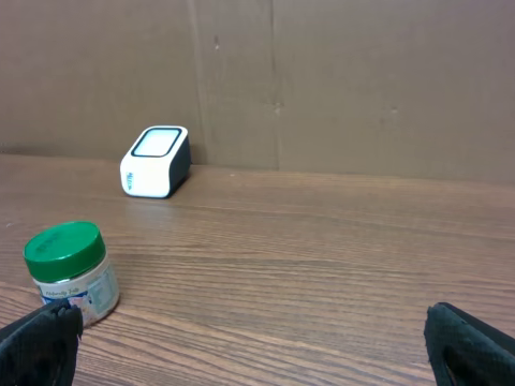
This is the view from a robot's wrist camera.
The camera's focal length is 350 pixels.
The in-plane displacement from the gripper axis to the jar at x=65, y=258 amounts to 0.168 meters to the left and 0.105 meters down.
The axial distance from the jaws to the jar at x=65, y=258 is 0.174 meters.
